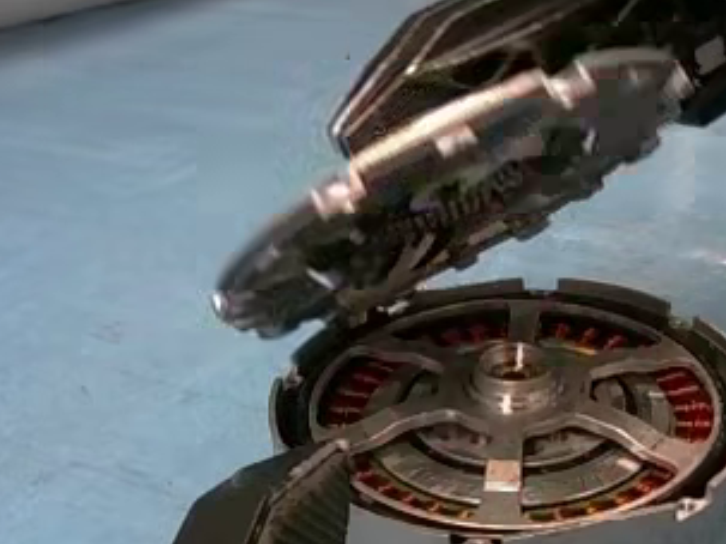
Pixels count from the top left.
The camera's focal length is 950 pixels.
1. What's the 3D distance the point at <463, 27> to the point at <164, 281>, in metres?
About 0.179 m
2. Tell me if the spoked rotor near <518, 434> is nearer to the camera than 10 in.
Yes
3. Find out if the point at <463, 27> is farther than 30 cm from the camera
No
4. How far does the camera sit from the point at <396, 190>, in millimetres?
About 141 mm
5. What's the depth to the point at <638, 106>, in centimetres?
About 14.9 cm
